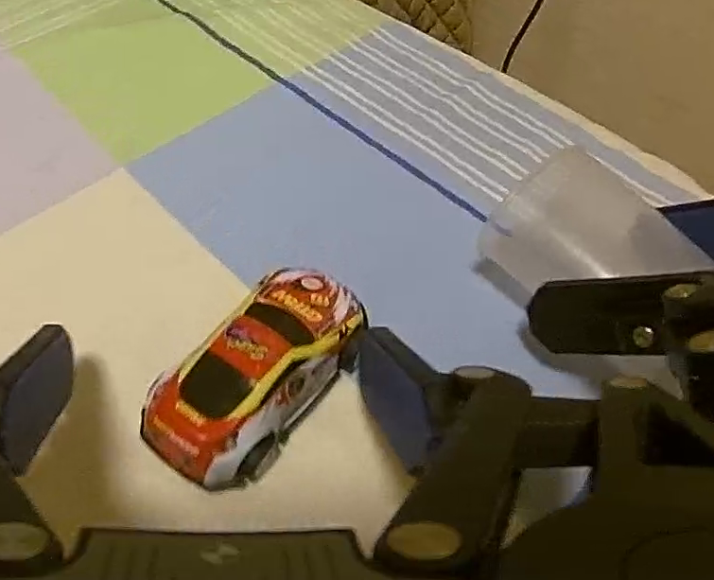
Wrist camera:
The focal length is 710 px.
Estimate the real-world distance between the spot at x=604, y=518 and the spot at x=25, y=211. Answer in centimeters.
Somewhere around 19.6 cm.
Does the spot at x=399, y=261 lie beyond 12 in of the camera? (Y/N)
N.
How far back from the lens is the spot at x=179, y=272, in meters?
Roughly 0.200 m from the viewpoint.
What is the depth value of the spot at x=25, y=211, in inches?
8.1 in, roughly.
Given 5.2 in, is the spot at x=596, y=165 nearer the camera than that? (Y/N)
N.
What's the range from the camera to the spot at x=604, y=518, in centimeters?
6.9 cm.
